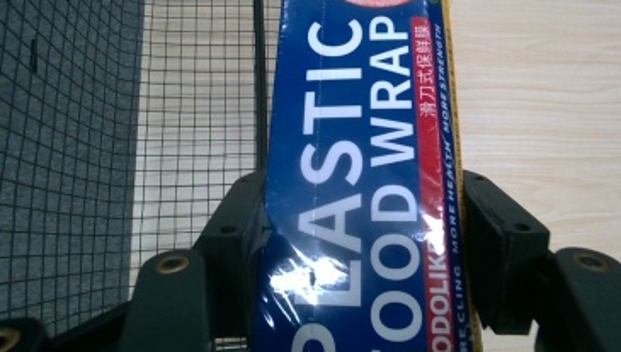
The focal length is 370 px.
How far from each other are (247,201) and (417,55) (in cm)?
5.7

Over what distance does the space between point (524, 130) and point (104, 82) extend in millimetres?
403

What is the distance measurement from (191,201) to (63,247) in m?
0.116

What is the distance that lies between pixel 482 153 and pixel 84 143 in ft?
1.168

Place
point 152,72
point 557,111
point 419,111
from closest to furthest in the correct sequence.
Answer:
point 419,111 → point 152,72 → point 557,111

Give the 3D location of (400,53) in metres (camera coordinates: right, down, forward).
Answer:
(0.024, -0.032, 0.096)

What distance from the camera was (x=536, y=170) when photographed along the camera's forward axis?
0.380m

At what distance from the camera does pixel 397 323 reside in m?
0.075

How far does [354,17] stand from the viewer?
0.103 metres

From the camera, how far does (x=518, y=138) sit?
385mm

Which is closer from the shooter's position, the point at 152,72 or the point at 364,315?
the point at 364,315

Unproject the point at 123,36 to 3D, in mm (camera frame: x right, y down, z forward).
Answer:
(-161, -120, 322)

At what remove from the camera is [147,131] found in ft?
1.129

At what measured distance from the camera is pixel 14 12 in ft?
0.663

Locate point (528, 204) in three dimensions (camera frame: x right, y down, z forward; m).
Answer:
(0.225, 0.030, 0.371)

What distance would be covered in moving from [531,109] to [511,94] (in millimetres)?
28

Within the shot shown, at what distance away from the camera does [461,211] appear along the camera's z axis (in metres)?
0.084

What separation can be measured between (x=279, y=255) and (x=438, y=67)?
0.061 m

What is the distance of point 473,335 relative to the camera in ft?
0.242

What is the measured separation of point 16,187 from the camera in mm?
197

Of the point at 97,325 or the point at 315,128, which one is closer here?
the point at 97,325

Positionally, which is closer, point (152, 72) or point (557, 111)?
point (152, 72)

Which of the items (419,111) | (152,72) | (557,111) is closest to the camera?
(419,111)
